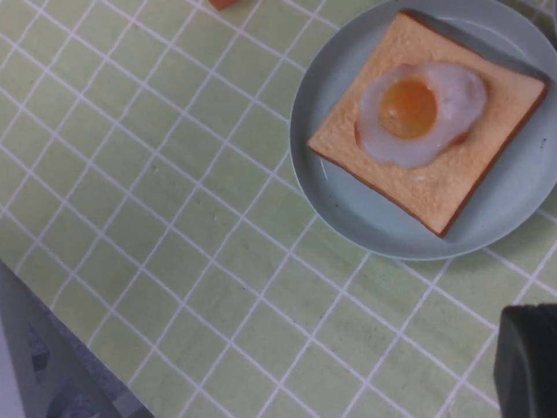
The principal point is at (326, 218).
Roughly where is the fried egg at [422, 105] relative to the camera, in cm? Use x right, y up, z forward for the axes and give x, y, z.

(6.4, 7.5, 35.0)

